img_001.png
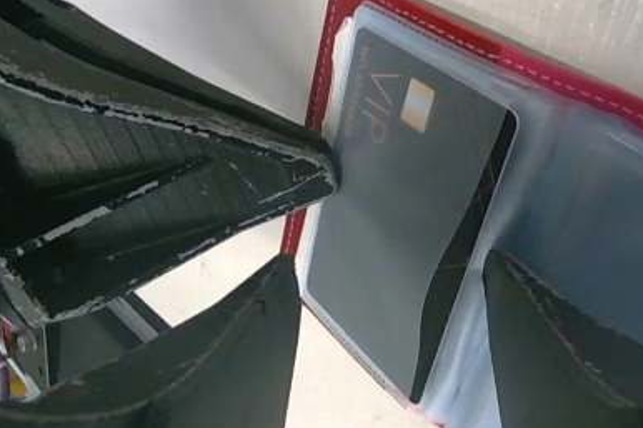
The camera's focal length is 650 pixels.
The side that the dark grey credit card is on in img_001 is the right.
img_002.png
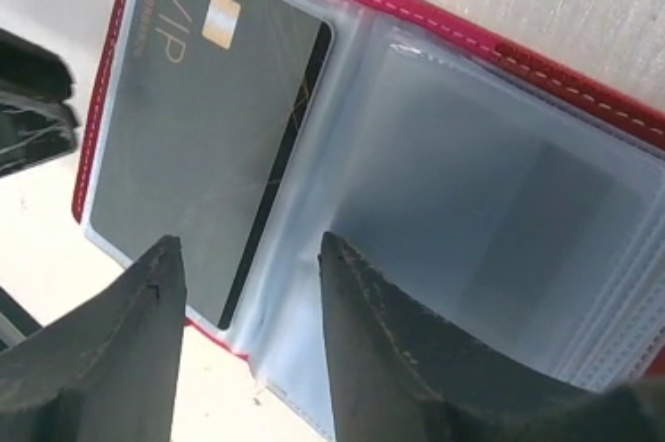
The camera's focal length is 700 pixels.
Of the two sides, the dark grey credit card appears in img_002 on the left.
